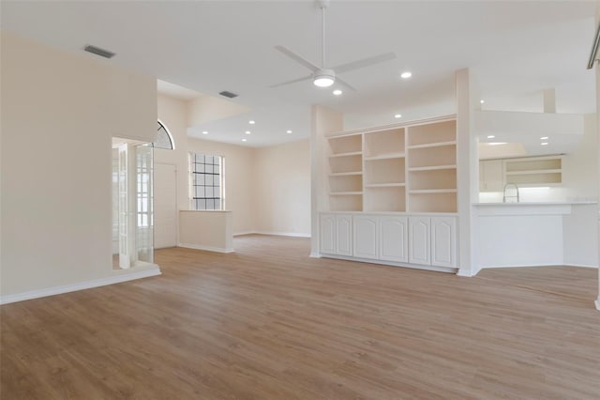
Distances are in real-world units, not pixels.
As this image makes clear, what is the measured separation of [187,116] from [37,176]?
16.7 ft

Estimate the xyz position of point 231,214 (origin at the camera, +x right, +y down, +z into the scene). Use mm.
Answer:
(-1607, 339, 7395)

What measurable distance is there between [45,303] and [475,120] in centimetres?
637

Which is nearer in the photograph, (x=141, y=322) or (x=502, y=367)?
(x=502, y=367)

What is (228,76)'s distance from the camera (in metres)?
4.98

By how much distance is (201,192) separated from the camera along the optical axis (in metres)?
10.2

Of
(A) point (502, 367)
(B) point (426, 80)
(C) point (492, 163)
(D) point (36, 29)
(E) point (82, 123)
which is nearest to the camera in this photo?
(A) point (502, 367)

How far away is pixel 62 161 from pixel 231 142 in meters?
6.82

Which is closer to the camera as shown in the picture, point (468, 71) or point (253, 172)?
point (468, 71)

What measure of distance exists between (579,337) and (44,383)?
3973 millimetres

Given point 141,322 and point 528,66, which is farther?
point 528,66

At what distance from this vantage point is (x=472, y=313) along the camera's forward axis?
321 cm

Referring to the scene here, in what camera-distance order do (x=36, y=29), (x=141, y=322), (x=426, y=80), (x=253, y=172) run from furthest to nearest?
1. (x=253, y=172)
2. (x=426, y=80)
3. (x=36, y=29)
4. (x=141, y=322)

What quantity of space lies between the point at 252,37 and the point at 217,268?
12.2ft

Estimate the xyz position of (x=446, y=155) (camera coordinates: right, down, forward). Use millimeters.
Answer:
(2648, -804, 5723)

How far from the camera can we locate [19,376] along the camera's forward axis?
209cm

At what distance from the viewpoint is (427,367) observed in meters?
2.16

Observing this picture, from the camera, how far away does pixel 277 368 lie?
2.16 metres

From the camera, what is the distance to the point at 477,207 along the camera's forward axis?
514cm

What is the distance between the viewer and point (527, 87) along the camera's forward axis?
5.63m

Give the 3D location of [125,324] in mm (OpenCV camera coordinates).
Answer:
(-1641, 1166, 2977)

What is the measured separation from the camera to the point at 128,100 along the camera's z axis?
474cm

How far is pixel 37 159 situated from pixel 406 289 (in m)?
4.90
